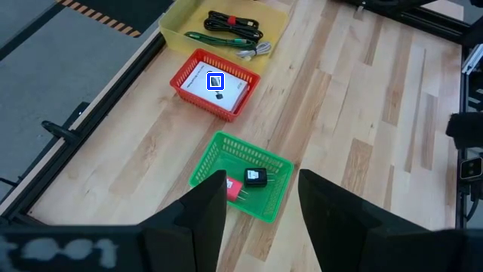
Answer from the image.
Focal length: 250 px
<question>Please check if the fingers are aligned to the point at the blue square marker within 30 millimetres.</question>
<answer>No.</answer>
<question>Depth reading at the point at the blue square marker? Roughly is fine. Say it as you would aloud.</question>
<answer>Five hundred fourteen millimetres.</answer>
